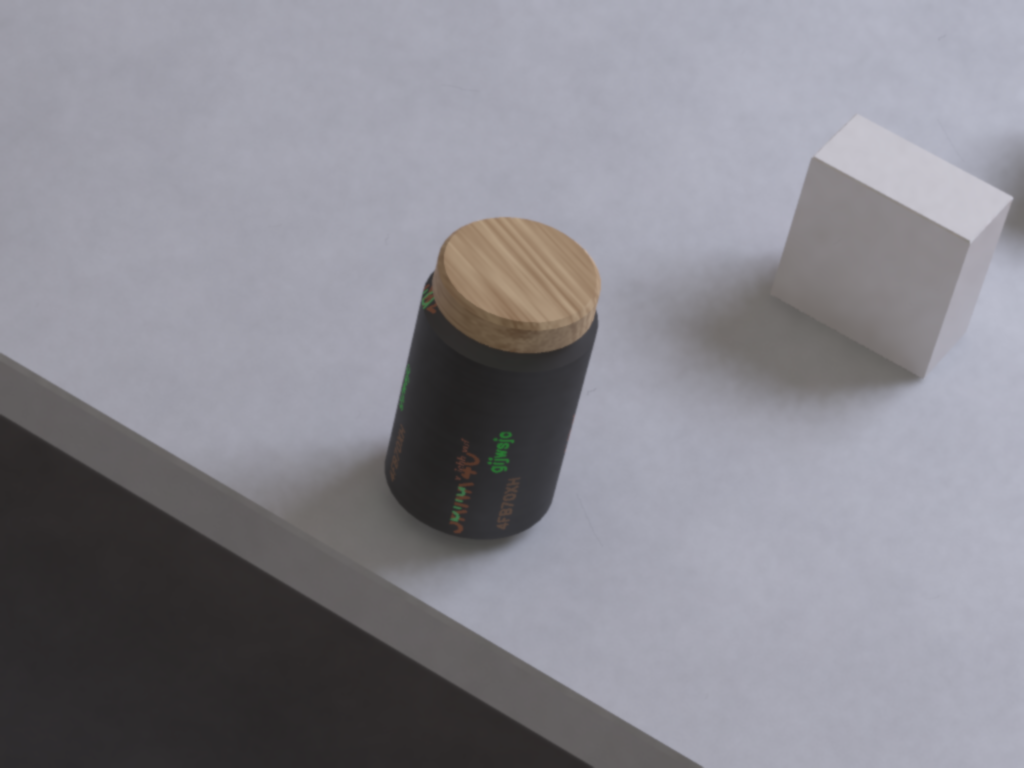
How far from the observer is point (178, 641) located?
7.640 ft

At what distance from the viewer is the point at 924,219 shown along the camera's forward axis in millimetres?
1577

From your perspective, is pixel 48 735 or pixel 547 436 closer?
pixel 547 436

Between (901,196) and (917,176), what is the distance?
15 mm

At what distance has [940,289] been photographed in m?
1.59

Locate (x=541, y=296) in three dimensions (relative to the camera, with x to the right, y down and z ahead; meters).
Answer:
(0.010, -0.031, 1.446)

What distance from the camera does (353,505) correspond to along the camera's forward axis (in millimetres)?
1513

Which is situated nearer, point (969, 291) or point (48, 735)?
point (969, 291)

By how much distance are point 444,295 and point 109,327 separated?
173mm

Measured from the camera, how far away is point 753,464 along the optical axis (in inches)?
61.74

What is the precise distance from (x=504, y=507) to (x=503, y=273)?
0.311 ft

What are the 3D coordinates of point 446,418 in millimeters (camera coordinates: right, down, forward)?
(-24, 12, 1468)

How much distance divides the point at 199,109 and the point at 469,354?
26.3cm

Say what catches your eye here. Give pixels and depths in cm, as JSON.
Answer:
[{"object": "jar", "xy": [493, 378], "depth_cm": 144.8}]

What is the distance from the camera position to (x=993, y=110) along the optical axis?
5.763 ft

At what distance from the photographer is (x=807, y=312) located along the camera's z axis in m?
1.64

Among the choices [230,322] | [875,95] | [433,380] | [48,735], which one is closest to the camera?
[433,380]

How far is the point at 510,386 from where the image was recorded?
4.757 feet
